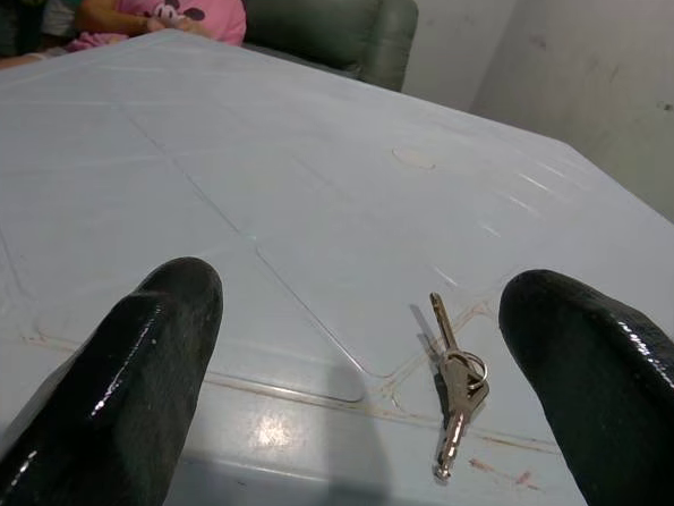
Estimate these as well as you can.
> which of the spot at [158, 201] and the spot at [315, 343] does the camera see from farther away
The spot at [158, 201].
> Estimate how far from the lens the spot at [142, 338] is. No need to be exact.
Roughly 3 in.
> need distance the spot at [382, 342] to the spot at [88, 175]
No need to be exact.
Estimated: 8 in.
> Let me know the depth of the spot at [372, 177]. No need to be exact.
The depth is 16 in.
